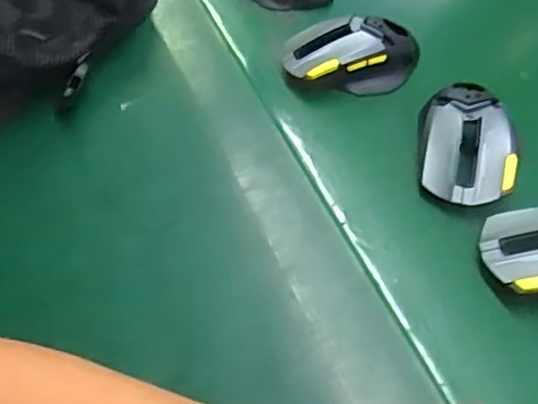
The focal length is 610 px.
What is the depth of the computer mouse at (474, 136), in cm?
45.5
